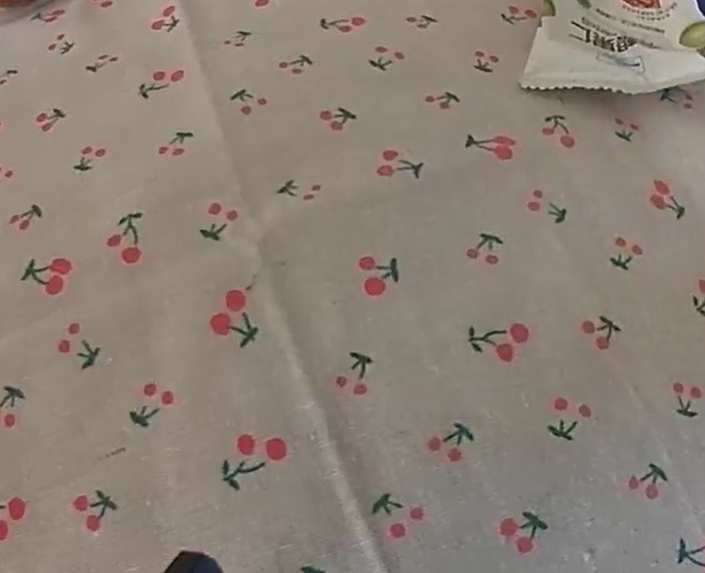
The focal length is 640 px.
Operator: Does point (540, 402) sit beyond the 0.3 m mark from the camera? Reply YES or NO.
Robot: NO.
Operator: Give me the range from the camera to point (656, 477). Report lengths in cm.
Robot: 15.8 cm.
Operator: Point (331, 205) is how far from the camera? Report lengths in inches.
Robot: 8.0 in.
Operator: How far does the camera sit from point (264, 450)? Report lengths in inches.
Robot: 6.4 in.
